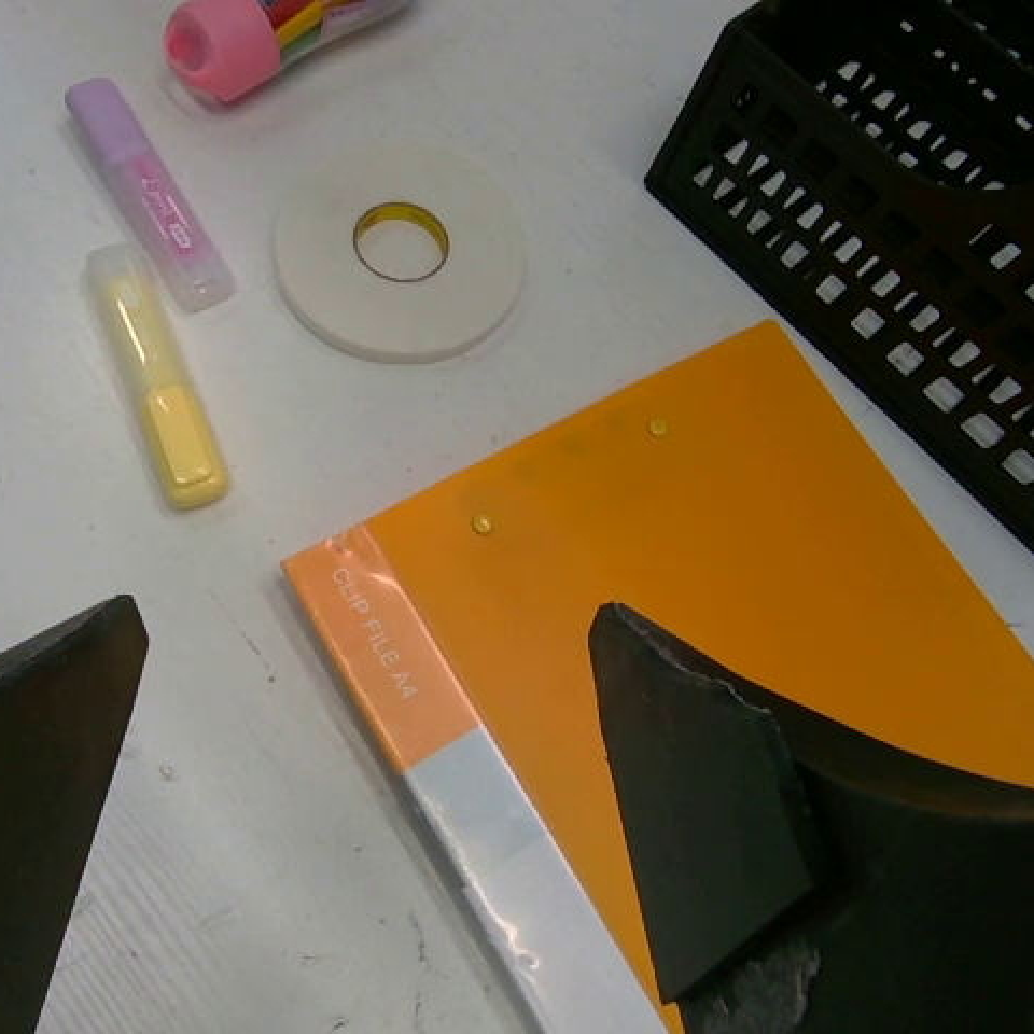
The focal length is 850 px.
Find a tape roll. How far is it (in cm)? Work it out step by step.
Pixel: (427, 317)
Opposite edges: (276, 253), (524, 253)
Span in pixels = 524 - 276 = 248 px
Actual span ≈ 10.8 cm
Depth = focal length × actual span / span in pixels = 850 × 10.8 / 248 = 37.0 cm
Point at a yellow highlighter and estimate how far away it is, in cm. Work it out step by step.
Pixel: (192, 468)
Opposite edges: (130, 385), (183, 366)
Span in pixels = √((183 - 130)² + (385 - 366)²) = 56 px
Actual span ≈ 2.2 cm
Depth = focal length × actual span / span in pixels = 850 × 2.2 / 56 = 33.4 cm
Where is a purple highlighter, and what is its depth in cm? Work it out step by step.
Pixel: (182, 253)
Opposite edges: (120, 210), (172, 178)
Span in pixels = √((172 - 120)² + (210 - 178)²) = 61 px
Actual span ≈ 2.6 cm
Depth = focal length × actual span / span in pixels = 850 × 2.6 / 61 = 36.2 cm
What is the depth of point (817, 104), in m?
0.32
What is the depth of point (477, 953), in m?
0.28
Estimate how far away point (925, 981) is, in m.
0.06
